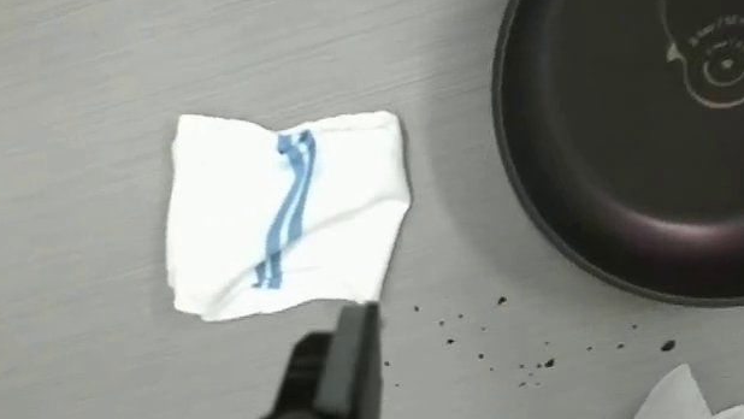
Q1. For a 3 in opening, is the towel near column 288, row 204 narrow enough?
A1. no

